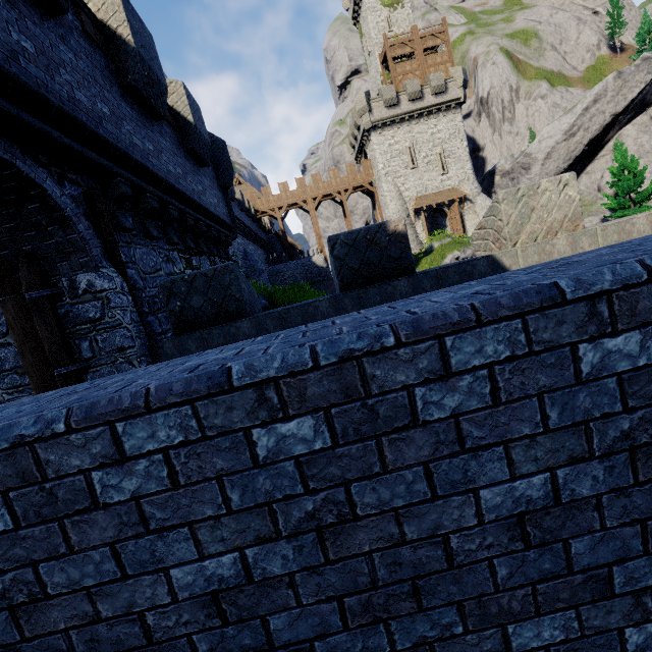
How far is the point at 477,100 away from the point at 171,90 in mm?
66387

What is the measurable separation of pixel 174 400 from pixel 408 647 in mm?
1673

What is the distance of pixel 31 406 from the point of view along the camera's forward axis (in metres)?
1.83

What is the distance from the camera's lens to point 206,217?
10.1 m

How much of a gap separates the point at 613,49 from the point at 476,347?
81.8m

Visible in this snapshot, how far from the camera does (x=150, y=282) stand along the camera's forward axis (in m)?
6.48

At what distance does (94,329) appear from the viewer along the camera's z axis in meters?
5.04

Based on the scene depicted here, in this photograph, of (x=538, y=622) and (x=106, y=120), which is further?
(x=106, y=120)

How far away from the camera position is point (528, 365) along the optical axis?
1.46 meters

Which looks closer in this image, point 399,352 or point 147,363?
point 399,352

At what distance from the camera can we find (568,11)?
5922cm

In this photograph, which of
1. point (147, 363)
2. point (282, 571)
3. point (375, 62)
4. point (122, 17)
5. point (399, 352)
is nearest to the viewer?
point (399, 352)

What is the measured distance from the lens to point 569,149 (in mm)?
35750

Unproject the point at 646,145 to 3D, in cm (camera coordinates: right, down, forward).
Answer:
(3268, -1844, 3325)

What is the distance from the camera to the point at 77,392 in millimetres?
1917

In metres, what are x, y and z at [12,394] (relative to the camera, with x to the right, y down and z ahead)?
(-4.94, 1.08, 5.14)

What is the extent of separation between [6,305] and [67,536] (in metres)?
5.19

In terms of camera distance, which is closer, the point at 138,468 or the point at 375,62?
the point at 138,468

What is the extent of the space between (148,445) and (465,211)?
132ft

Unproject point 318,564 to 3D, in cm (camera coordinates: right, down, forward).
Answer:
(-4, 114, 155)

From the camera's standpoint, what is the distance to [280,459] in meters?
1.49

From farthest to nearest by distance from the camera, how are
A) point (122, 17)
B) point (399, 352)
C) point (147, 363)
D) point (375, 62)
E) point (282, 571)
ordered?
point (375, 62) > point (122, 17) > point (147, 363) > point (282, 571) > point (399, 352)

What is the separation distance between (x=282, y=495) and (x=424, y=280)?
4545mm
